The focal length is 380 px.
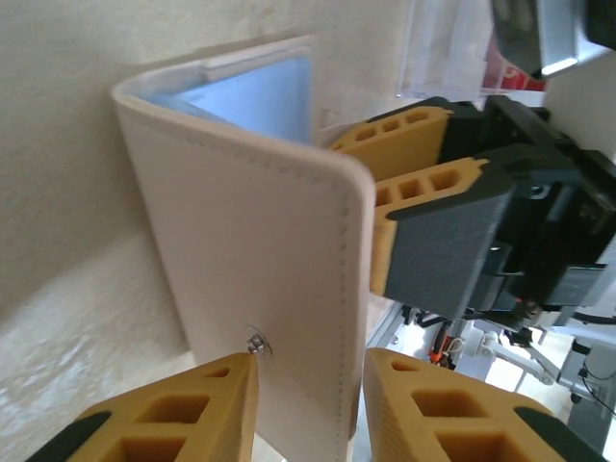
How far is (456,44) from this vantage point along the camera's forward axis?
0.295 m

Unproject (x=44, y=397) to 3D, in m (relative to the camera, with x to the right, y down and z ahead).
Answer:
(-0.071, 0.046, 0.101)

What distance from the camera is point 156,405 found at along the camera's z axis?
70 mm

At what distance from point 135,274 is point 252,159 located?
0.227ft

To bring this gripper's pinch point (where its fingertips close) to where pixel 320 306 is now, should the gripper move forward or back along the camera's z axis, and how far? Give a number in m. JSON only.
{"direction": "back", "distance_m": 0.018}

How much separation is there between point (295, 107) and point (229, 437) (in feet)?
0.397

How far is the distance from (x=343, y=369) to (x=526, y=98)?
0.922ft

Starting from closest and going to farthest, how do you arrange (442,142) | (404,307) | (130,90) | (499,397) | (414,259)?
(499,397), (130,90), (414,259), (442,142), (404,307)

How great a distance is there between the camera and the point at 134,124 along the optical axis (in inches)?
3.32

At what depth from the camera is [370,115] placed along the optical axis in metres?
0.218

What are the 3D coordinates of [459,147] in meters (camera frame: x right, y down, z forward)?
(0.068, -0.036, 0.165)

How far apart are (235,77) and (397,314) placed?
0.389m

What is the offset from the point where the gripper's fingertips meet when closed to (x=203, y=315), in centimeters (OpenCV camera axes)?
(-3.2, -0.7, 2.2)

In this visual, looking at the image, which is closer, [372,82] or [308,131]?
[308,131]

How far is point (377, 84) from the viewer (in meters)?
0.213

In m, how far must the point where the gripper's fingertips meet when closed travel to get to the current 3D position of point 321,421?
0.018

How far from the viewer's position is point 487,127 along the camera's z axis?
0.160 m

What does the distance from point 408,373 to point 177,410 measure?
0.154 feet

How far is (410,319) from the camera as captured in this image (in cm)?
49.6

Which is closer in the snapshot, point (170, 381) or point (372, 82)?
point (170, 381)

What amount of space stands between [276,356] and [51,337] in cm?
6.0

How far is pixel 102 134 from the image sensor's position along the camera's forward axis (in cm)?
9.2

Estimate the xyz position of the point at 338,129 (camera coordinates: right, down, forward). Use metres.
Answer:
(0.017, -0.050, 0.190)

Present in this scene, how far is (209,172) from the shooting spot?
0.076m

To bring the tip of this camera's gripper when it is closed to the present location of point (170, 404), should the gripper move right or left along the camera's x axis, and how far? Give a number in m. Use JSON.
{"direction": "left", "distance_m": 0.027}

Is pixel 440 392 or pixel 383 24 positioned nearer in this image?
pixel 440 392

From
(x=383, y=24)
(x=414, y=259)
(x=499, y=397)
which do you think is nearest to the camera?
(x=499, y=397)
